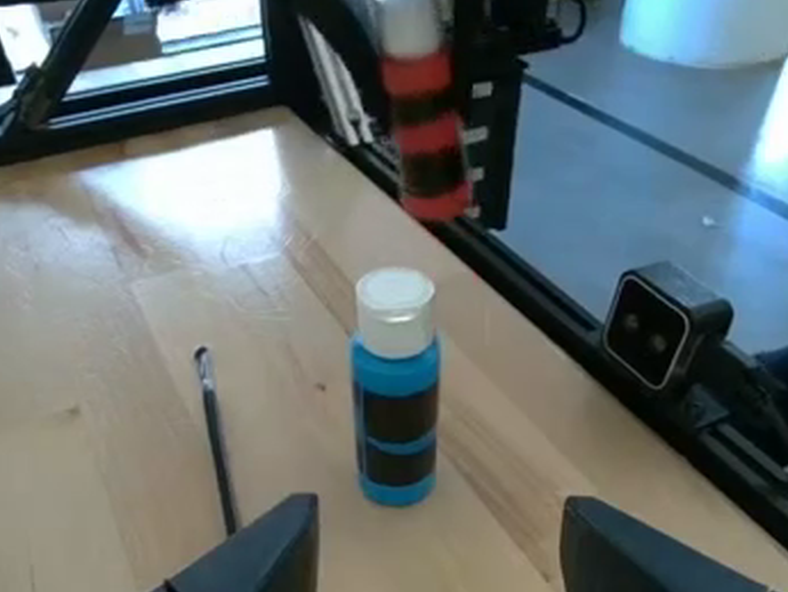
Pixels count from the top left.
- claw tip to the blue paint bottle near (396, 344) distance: 15 cm
